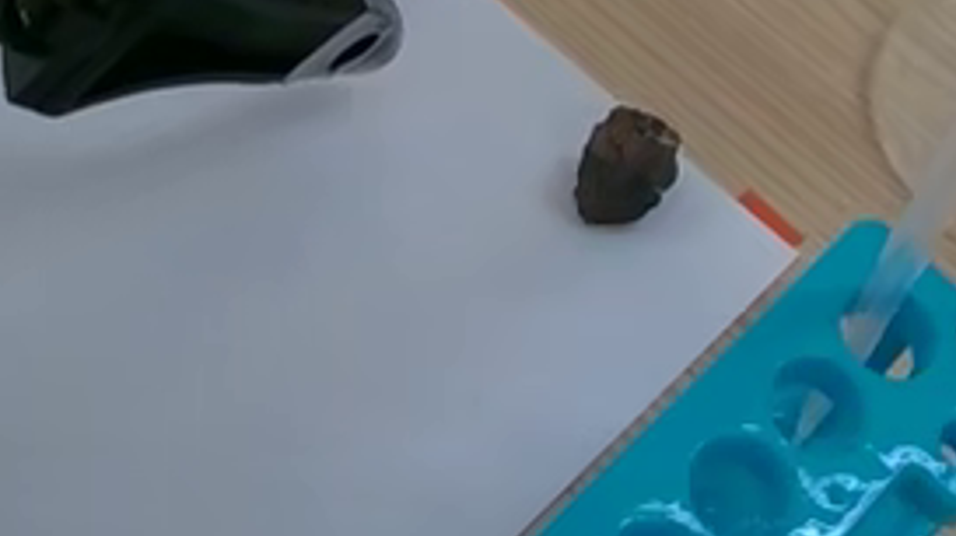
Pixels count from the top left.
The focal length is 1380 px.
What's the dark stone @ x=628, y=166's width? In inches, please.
Approximately 0.9 inches.
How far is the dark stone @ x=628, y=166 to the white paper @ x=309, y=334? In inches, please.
Estimated: 3.3 inches.
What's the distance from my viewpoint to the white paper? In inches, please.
Maybe 12.0 inches.
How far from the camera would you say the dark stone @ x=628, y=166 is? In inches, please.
I'd say 12.7 inches.
